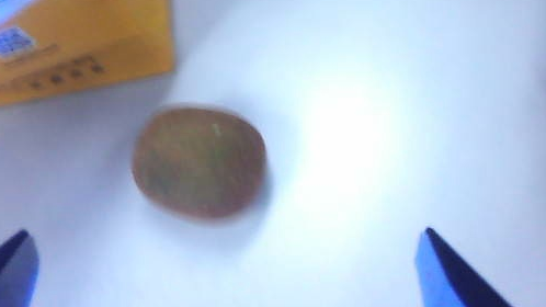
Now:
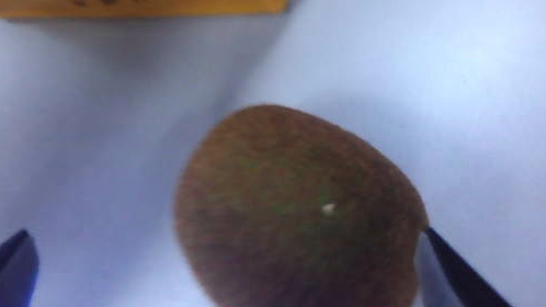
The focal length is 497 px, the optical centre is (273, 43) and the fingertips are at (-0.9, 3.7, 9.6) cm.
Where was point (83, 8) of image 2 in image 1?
[38, 88]
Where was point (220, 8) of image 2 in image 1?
[132, 74]
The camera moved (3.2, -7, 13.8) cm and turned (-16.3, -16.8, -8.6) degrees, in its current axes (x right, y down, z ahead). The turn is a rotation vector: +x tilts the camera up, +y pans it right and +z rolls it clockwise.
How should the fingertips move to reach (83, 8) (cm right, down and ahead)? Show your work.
Match in image 1: (38, 88)
Lens distortion: small
With the camera's turn undone = (38, 88) rotated by (16.3, 16.8, 8.6) degrees = (202, -76)
Shift in x = 202 − 83 = 119 px
Pixels from centre = 202 − 273 = -71 px
Depth = (focal length × move right − pixels from centre × move ahead) ÷ shift = (497 × 3.2 − (-71) × 13.8) ÷ 119 = (1590.4 − (-979.8)) ÷ 119 = 2570.2 ÷ 119 = 21.6 cm
Right of the camera = (x − centre x) × depth ÷ focal length = (83 − 273) × 21.6 ÷ 497 = -8.3 cm
Down from the camera = (y − centre y) × depth ÷ focal length = (8 − 43) × 21.6 ÷ 497 = -1.5 cm
Offset = (right, down, depth) − fingertips = (-8.3, -1.5, 21.6) − (-0.9, 3.7, 9.6) = (-7.4, -5.2, 12.0) cm
If I closed now, would that point be between the fingertips? no
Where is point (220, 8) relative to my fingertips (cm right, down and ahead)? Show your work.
Match in image 1: (132, 74)
Lens distortion: small
With the camera's turn undone = (132, 74) rotated by (16.3, 16.8, 8.6) degrees = (288, -79)
Shift in y = -79 − 8 = -87 px
Pixels from centre = -79 − 43 = -122 px
Depth = (focal length × move down − pixels from centre × move ahead) ÷ shift = (497 × (-7) − (-122) × 13.8) ÷ (-87) = (-3479 − (-1683.6)) ÷ (-87) = -1795.4 ÷ (-87) = 20.6 cm
Right of the camera = (x − centre x) × depth ÷ focal length = (220 − 273) × 20.6 ÷ 497 = -2.2 cm
Down from the camera = (y − centre y) × depth ÷ focal length = (8 − 43) × 20.6 ÷ 497 = -1.5 cm
Offset = (right, down, depth) − fingertips = (-2.2, -1.5, 20.6) − (-0.9, 3.7, 9.6) = (-1.3, -5.2, 11.0) cm
If I closed now, would that point be between the fingertips? no
